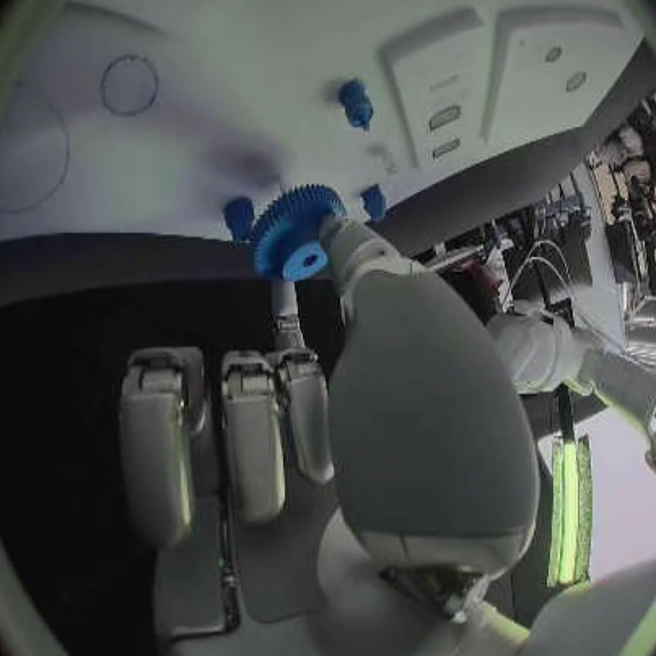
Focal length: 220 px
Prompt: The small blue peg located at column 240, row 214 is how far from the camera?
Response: 13.8 centimeters

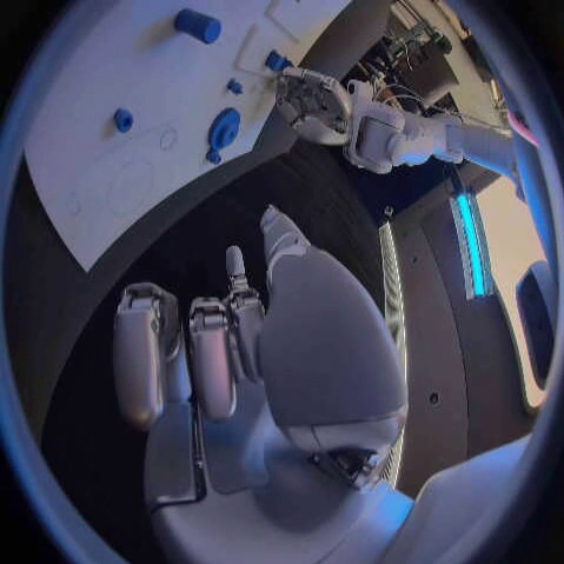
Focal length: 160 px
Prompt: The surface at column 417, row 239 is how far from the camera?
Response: 175.5 centimeters

